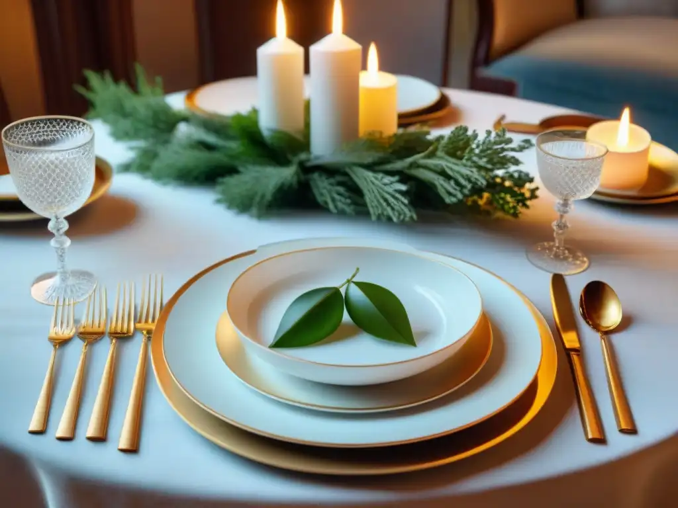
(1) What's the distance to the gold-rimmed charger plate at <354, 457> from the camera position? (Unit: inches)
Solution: 33.0 inches
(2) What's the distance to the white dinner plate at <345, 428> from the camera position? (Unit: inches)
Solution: 33.5 inches
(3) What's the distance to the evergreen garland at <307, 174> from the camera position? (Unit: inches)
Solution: 49.9 inches
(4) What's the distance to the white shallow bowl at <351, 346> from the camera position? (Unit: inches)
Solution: 37.1 inches
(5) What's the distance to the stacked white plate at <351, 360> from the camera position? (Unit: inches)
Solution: 36.4 inches
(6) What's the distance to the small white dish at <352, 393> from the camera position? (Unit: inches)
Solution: 34.7 inches
